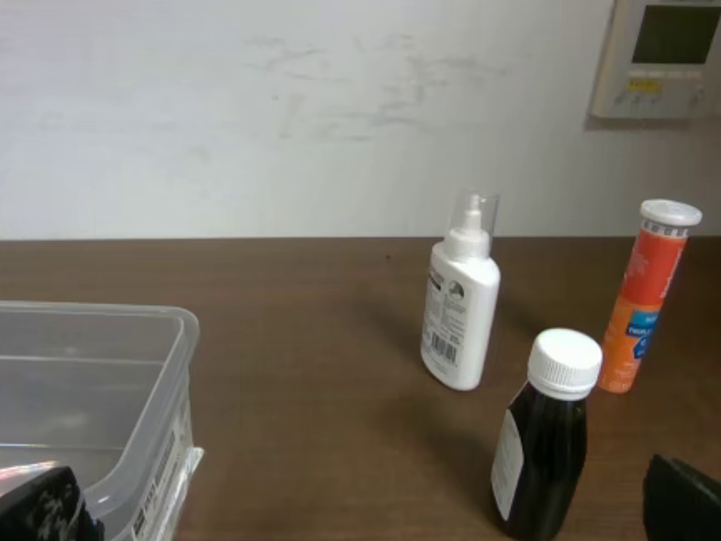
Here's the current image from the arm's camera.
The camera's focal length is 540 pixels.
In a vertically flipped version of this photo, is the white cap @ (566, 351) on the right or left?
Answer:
right
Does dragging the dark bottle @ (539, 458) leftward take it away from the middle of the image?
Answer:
no
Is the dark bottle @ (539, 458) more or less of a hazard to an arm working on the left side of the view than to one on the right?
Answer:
less
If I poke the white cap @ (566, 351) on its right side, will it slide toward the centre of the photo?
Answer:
yes
